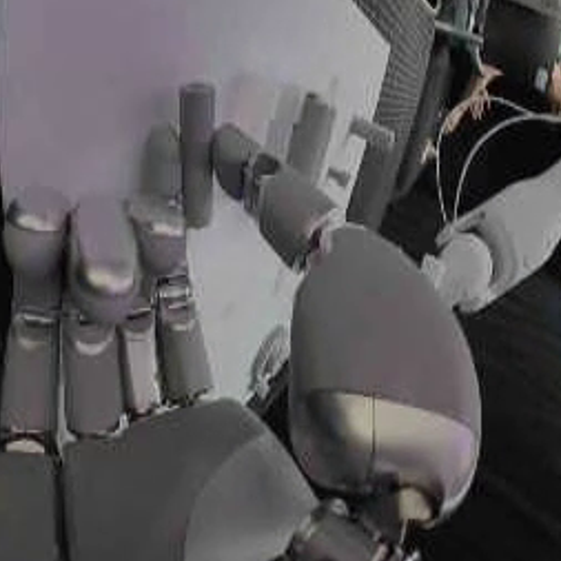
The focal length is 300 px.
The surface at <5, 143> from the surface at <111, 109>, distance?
Somewhere around 4.0 centimetres.
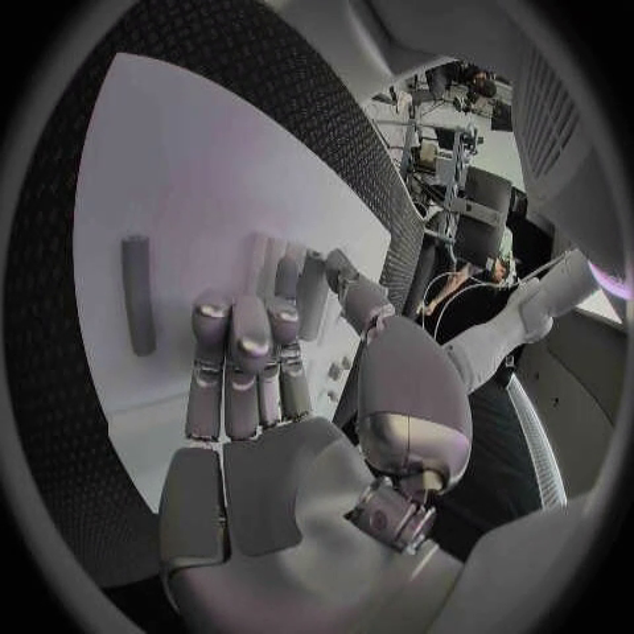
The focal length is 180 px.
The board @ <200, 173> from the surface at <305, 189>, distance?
Somewhere around 8.6 centimetres.
